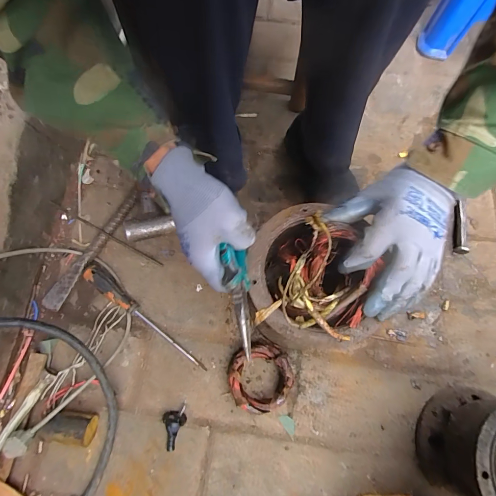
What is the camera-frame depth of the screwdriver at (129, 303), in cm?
50.5
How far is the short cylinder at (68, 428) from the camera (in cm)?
45.0
